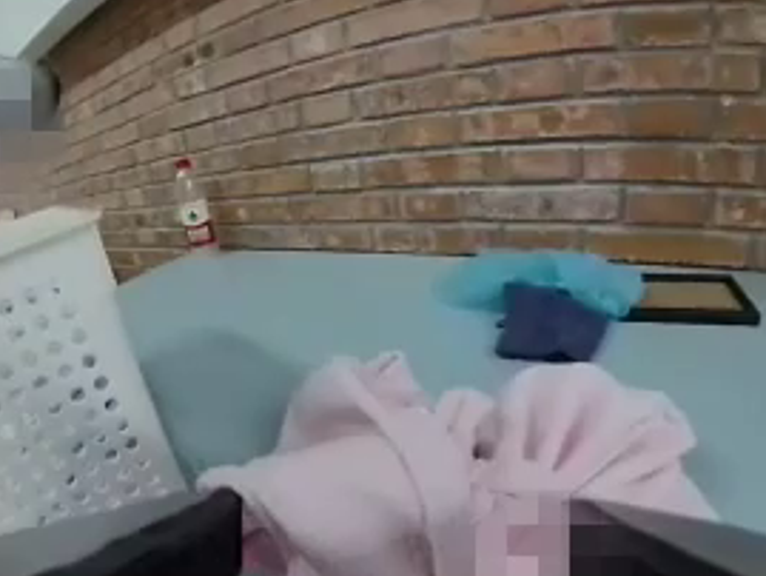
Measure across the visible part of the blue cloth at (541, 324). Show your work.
Actual size ≈ 9.9 cm
Edge pixels: (506, 319), (601, 333)
Size in pixels = sqrt((601 - 506)^2 + (333 - 319)^2) = 96 px
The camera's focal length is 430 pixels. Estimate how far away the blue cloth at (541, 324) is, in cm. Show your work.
Distance = focal length * actual size / size in pixels = 430 * 9.9 / 96 = 44.3 cm
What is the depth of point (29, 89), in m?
0.132
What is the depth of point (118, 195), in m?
1.176
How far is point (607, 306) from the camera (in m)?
0.431
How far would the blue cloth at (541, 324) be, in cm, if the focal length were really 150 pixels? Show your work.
Distance = focal length * actual size / size in pixels = 150 * 9.9 / 96 = 15.5 cm
